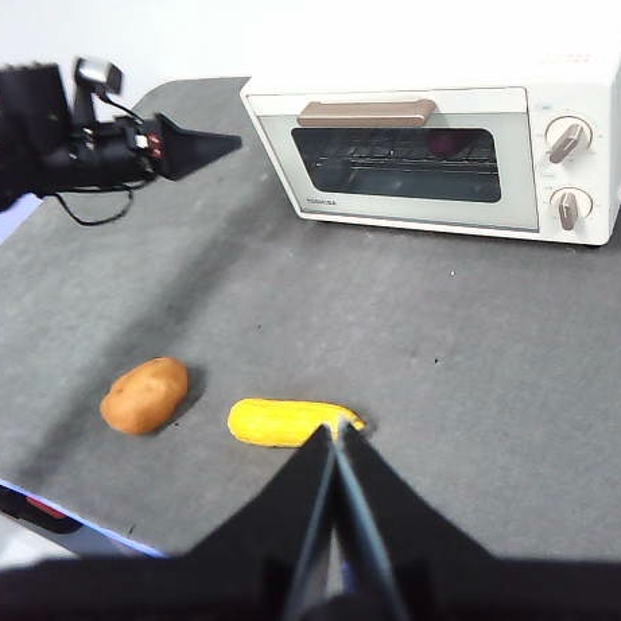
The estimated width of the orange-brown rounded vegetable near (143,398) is 2.5 in.
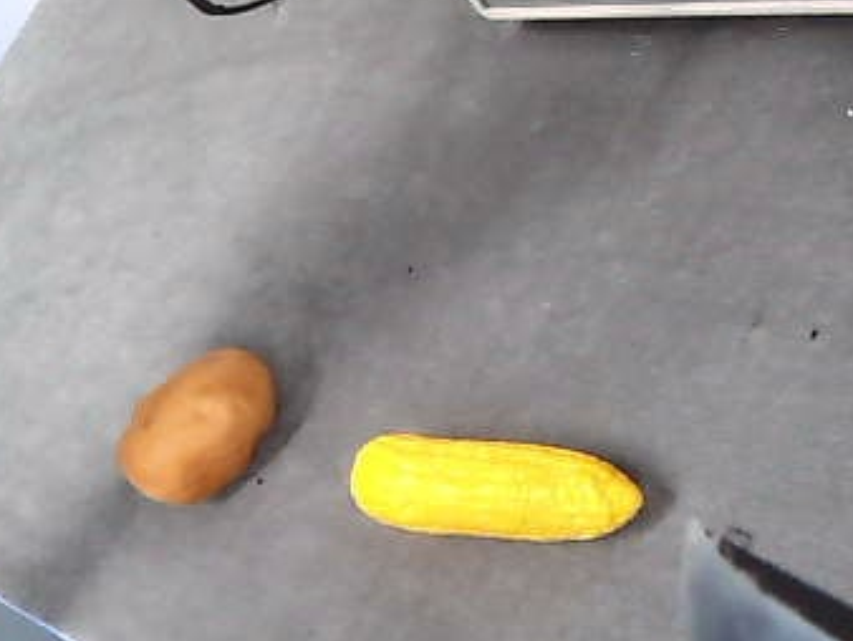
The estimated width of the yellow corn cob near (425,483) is 1.5 in.
